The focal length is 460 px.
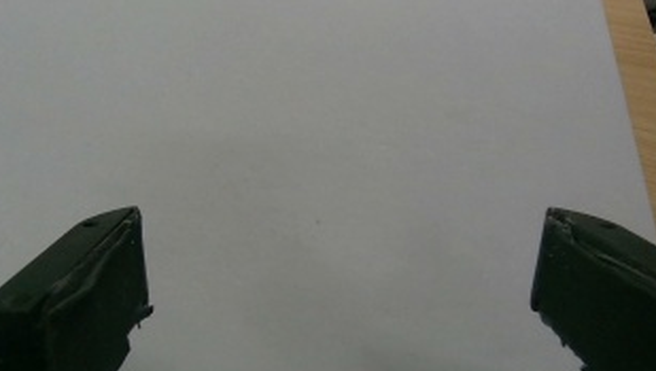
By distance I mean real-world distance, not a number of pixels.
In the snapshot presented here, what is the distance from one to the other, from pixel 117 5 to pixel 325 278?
16.7cm

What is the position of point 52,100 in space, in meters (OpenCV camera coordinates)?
(-0.109, -0.034, 0.176)

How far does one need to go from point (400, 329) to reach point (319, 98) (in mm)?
99

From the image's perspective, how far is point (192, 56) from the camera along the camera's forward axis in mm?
199

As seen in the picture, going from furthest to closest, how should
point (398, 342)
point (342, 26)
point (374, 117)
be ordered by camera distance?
1. point (342, 26)
2. point (374, 117)
3. point (398, 342)

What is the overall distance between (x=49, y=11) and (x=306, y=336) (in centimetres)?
19.0

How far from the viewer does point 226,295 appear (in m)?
0.138

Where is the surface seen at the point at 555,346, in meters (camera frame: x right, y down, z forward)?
(0.068, 0.049, 0.141)

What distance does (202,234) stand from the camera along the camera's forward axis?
14.9 cm

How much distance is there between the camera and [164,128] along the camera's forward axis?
0.570 ft

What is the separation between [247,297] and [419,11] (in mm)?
171

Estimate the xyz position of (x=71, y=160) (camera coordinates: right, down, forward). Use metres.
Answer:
(-0.093, -0.009, 0.160)

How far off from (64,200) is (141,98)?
52 mm

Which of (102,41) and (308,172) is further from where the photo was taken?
(102,41)

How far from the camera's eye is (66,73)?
185mm

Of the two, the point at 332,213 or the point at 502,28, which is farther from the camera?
the point at 502,28

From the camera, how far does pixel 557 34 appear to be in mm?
237

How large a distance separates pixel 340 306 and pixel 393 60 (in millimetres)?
120

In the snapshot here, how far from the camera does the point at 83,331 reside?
0.066 metres

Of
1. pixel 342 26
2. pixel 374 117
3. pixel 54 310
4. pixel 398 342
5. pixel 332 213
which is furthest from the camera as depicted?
pixel 342 26

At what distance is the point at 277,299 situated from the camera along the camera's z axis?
5.46 inches

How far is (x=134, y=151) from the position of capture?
0.543 ft

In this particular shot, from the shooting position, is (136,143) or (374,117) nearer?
(136,143)
